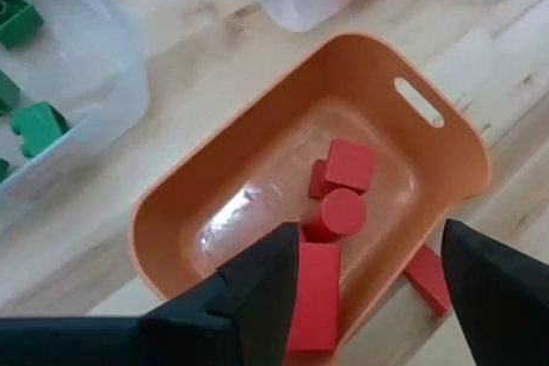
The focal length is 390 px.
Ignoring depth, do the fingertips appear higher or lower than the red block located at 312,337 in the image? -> In the image, the fingertips appear higher than the red block located at 312,337.
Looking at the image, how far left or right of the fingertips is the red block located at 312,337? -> The lateral offset of the red block located at 312,337 from the gripper fingertips is 2.2 centimeters left.
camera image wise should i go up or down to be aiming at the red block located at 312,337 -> Going by the hand-eye camera, the hand must shift toward the red block located at 312,337 down.
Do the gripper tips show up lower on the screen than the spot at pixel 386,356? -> No.
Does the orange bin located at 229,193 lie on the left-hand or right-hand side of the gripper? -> Relative to the end effector, the orange bin falls on the left.
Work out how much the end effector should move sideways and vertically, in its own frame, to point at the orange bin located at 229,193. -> To line the gripper up with the orange bin located at 229,193 in its own frame, it should move 8.7 centimeters left and 5.5 centimeters down.
